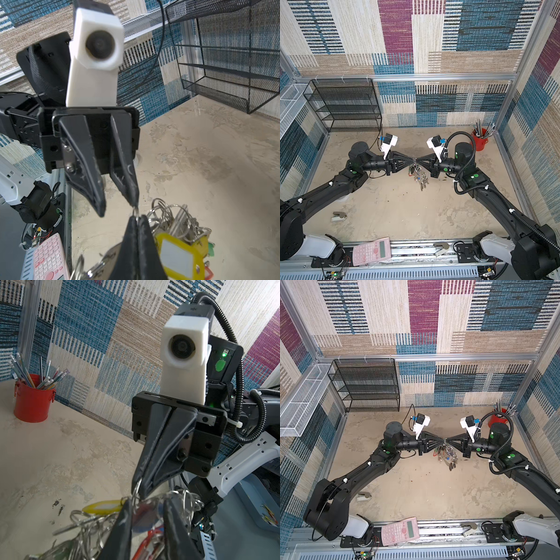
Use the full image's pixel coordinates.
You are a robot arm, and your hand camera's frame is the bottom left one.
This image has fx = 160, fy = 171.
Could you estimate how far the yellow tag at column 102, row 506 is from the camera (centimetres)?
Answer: Somewhere near 11.6 cm.
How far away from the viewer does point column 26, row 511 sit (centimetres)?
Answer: Somewhere near 33.3 cm.
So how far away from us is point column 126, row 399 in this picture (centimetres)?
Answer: The depth is 69.7 cm.
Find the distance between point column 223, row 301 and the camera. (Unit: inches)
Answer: It's about 19.9 in away.
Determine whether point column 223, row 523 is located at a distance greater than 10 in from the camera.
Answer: yes
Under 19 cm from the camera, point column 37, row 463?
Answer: no
